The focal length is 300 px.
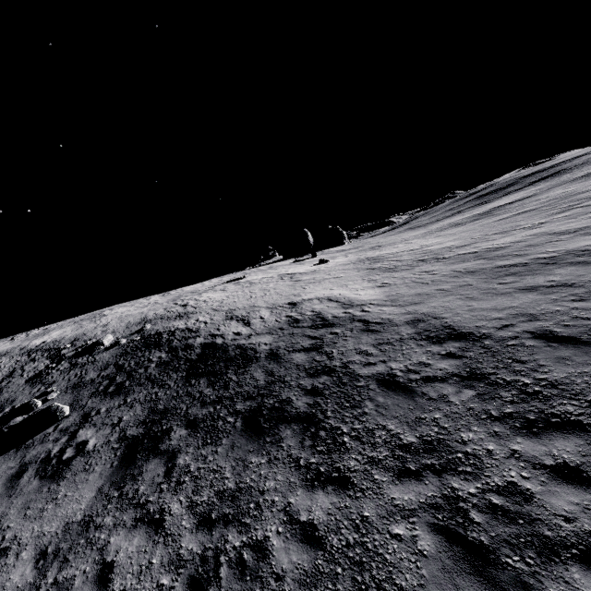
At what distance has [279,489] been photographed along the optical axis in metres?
6.07

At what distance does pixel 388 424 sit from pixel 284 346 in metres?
6.89

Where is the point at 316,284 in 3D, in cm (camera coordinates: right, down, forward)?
(161, -82, 2292)

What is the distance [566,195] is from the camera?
29469 millimetres

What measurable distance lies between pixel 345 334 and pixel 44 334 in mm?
33184

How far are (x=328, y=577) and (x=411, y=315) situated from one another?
9458 mm

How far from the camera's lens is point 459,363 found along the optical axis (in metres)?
7.89

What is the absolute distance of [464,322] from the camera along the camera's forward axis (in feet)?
32.2

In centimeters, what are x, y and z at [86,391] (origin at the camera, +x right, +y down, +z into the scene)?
(-1022, 471, 1444)

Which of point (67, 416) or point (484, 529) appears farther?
point (67, 416)

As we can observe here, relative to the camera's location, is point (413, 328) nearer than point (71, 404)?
Yes

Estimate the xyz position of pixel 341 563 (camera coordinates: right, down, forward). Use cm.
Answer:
(68, 396, 437)

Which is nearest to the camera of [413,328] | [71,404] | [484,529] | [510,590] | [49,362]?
[510,590]

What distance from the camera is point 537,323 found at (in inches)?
325

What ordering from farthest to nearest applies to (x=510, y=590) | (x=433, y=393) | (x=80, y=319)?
(x=80, y=319)
(x=433, y=393)
(x=510, y=590)

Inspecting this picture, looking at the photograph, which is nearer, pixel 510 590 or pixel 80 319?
pixel 510 590

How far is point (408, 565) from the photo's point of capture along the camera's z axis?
4031 mm

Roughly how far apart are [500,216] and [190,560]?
39.0 m

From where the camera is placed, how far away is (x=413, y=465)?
215 inches

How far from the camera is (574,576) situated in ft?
11.0

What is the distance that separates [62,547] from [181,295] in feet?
111

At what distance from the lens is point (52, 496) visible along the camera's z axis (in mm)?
8359

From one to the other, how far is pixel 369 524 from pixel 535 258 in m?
14.0
